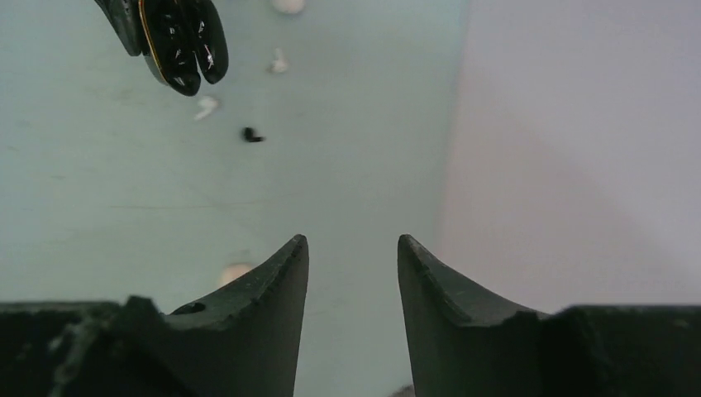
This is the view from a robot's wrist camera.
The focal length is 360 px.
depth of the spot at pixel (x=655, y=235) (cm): 51.6
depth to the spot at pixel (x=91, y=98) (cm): 33.0
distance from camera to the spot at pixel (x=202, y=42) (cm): 20.4
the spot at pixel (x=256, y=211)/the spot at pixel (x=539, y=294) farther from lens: spot at pixel (x=539, y=294)
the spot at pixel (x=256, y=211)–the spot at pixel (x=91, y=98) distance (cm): 21.6
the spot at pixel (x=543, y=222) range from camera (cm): 62.8
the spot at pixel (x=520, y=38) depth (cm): 66.0
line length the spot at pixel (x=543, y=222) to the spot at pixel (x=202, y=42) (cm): 61.4
